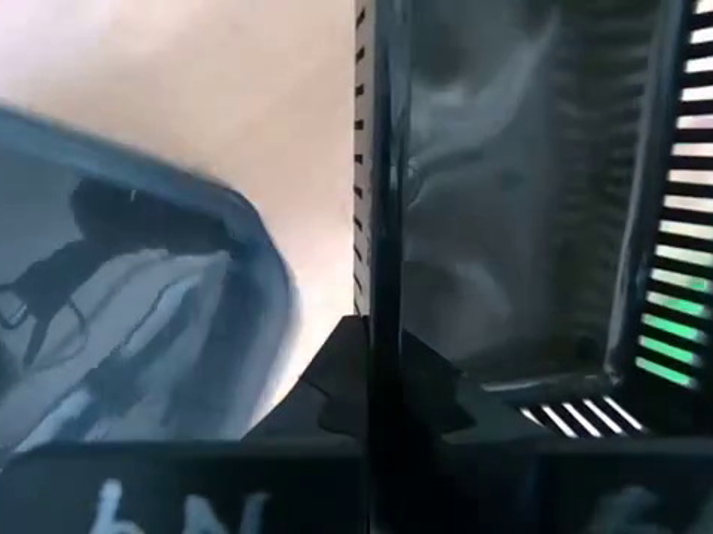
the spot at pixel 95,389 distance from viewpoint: 9 inches
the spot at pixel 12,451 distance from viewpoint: 9 inches
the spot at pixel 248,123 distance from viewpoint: 8 inches
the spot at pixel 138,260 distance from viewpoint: 9 inches
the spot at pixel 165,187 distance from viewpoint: 8 inches
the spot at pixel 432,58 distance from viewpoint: 6 inches
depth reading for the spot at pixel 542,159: 6 inches
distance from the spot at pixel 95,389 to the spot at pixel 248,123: 6 inches
